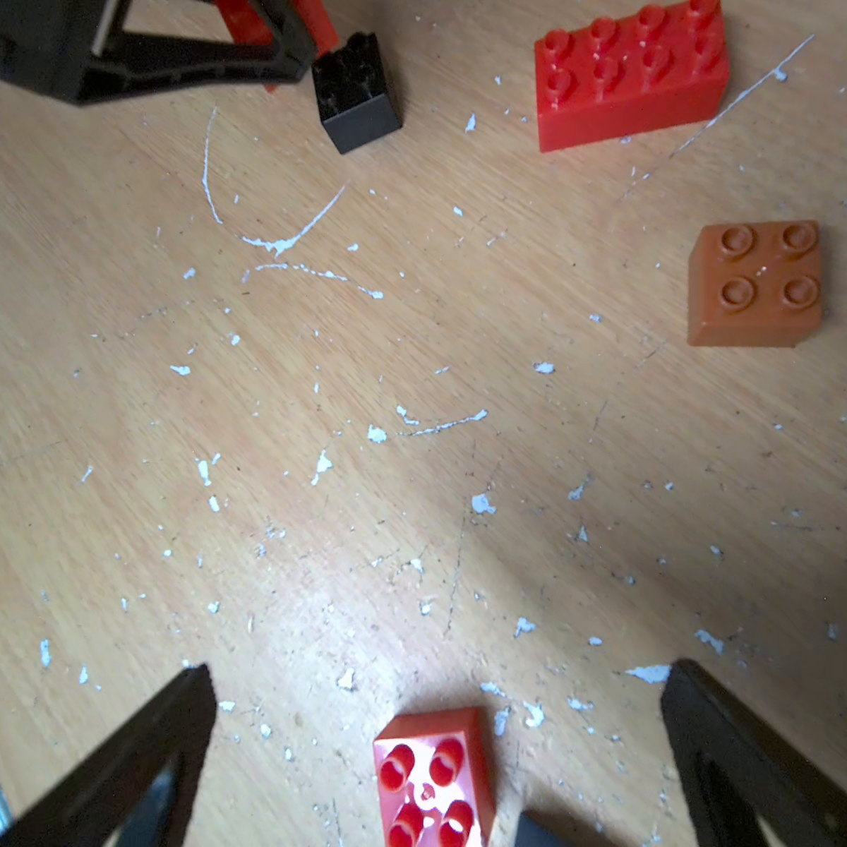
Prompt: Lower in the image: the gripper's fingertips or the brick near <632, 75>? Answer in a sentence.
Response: In the image, the gripper's fingertips appear lower than the brick near <632, 75>.

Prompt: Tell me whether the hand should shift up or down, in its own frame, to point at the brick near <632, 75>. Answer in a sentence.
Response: For pointing at the brick near <632, 75>, the required vertical shift in the tool frame is up.

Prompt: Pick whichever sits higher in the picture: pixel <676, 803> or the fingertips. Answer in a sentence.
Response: The fingertips are higher in the picture.

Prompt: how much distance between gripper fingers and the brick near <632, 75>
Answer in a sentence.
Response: From the end effector fingertips to the brick near <632, 75> it is 19.5 centimeters.

